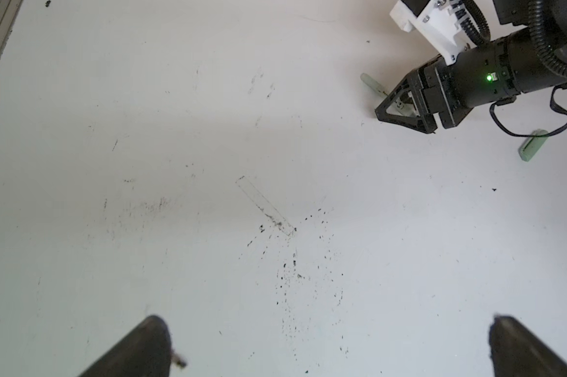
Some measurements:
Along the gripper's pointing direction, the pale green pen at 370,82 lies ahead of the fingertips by 38.1 centimetres.
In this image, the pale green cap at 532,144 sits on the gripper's right.
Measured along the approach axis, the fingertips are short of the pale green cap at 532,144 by 33.9 centimetres.
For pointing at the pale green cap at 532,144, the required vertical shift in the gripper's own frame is down.
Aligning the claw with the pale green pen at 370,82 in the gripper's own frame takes 5.3 centimetres right and 3.8 centimetres down.
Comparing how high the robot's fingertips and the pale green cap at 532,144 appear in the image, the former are lower.
